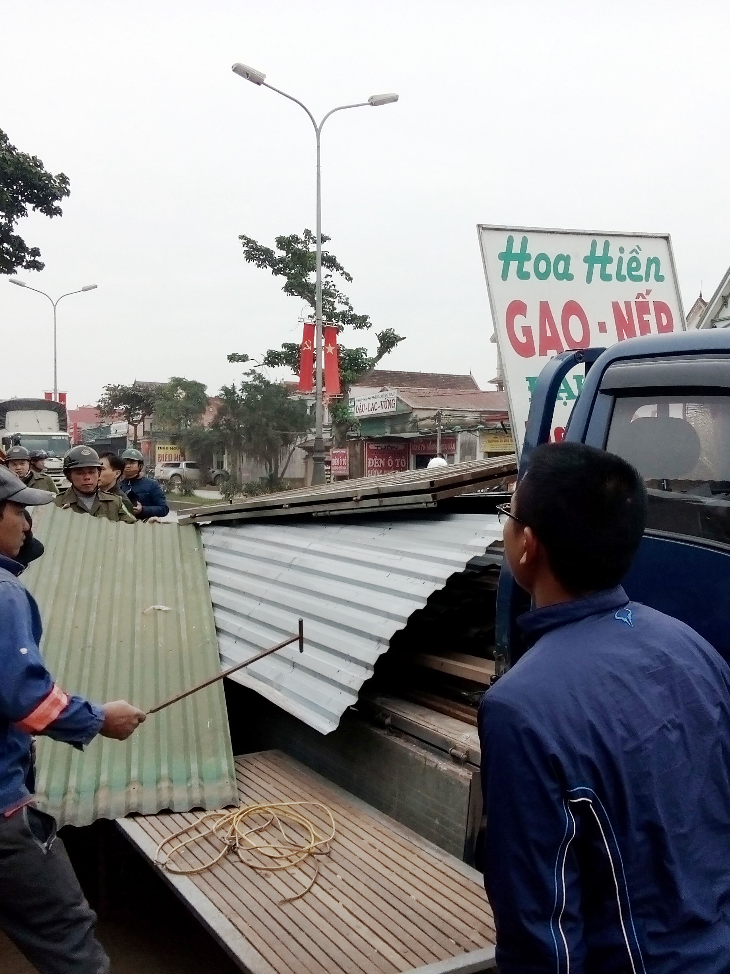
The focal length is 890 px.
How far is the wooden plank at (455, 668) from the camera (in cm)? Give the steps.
Opposite edges: (405, 655), (491, 680)
Real span ≈ 37.3 cm
Span in pixels = √((491 - 405)² + (680 - 655)²) = 90 px
Distance = focal length × real span / span in pixels = 890 × 37.3 / 90 = 368.9 cm
